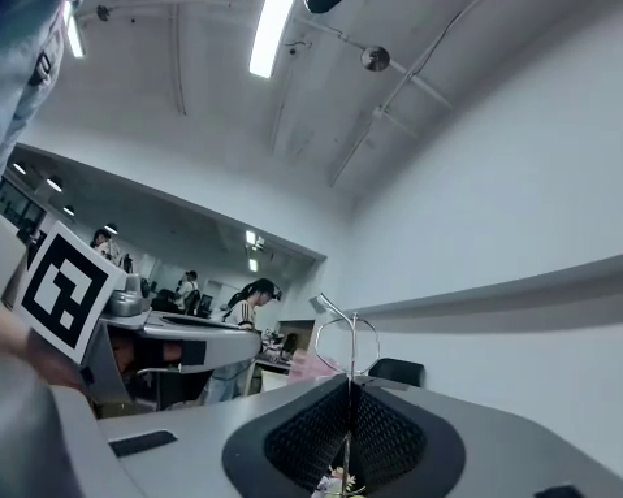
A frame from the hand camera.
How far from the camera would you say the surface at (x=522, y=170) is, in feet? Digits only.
1.6
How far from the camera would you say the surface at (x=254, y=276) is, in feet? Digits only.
18.0
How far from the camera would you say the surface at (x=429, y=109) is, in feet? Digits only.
4.4
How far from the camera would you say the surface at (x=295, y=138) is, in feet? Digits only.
7.8
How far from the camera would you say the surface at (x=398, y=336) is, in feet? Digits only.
3.4
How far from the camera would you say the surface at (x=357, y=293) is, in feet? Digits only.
5.1
